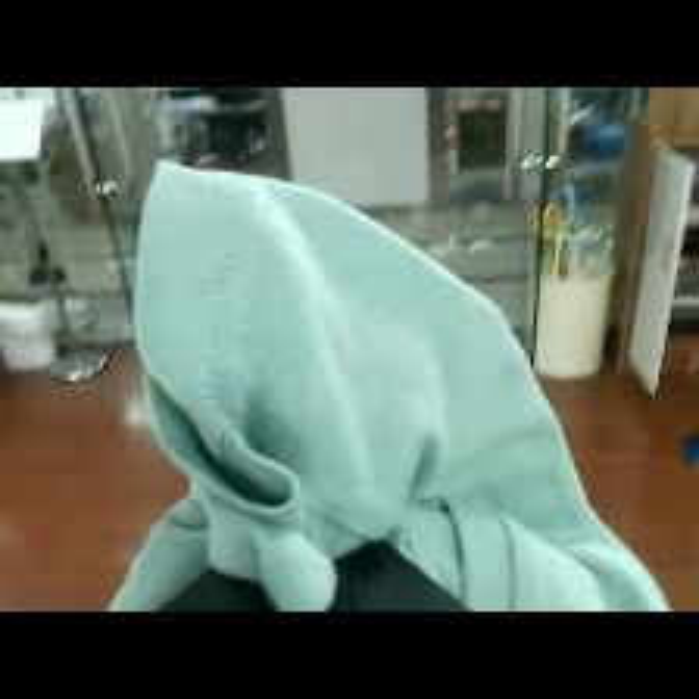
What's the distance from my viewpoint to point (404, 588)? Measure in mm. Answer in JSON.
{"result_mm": 142}
